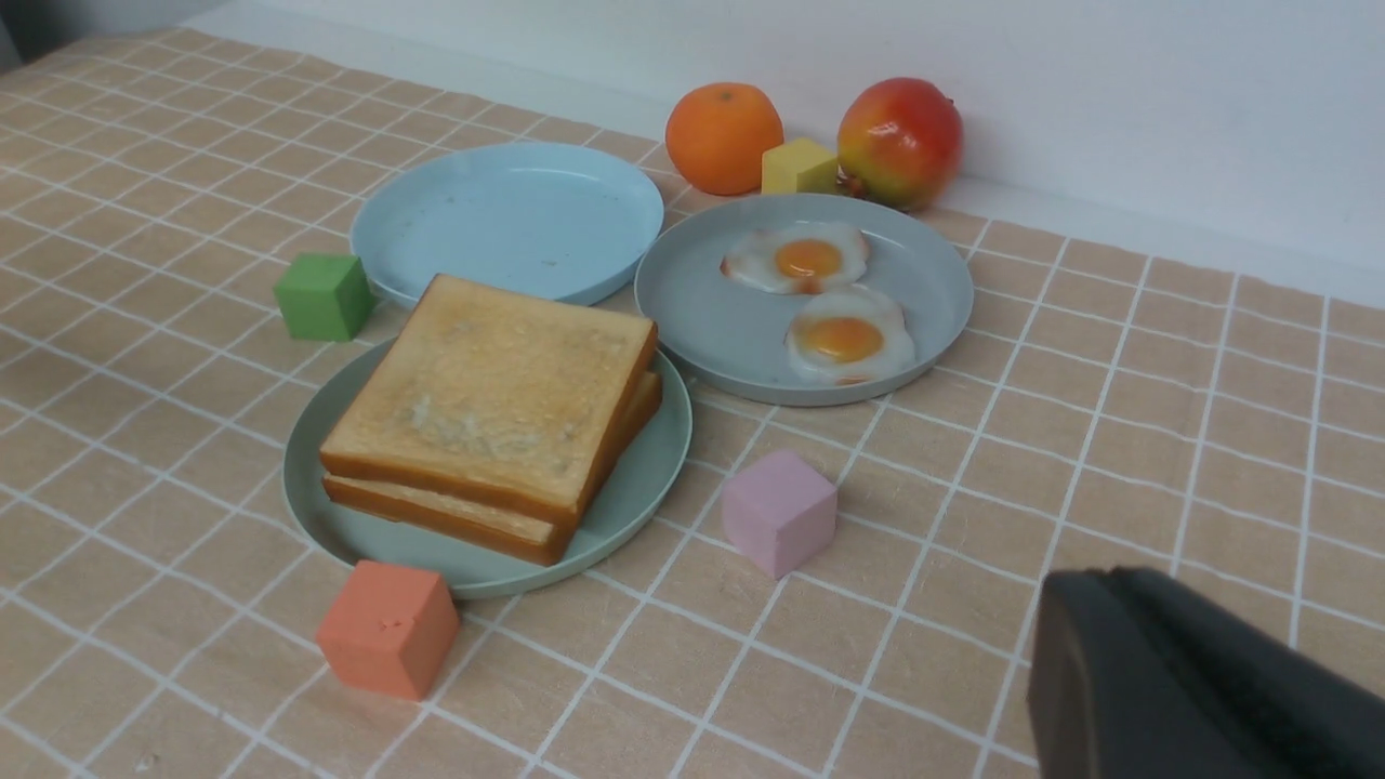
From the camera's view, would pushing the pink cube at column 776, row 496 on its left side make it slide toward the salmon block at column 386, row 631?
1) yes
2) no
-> 2) no
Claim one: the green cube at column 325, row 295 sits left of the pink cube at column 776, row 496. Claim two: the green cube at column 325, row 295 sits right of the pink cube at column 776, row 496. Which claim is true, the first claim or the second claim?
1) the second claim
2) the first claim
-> 2) the first claim
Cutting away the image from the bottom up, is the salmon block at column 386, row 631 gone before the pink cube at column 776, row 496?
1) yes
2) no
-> 1) yes
